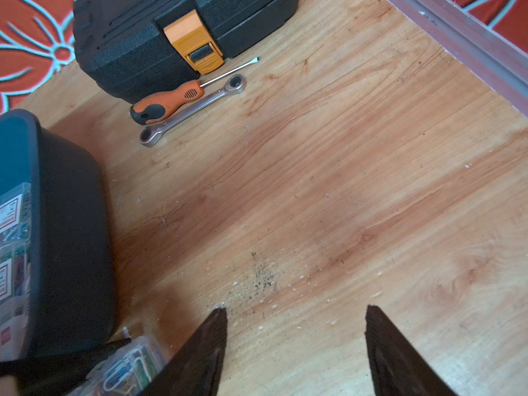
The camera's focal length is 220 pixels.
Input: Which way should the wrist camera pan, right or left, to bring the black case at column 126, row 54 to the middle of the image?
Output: left
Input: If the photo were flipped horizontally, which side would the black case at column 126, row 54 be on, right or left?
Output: right
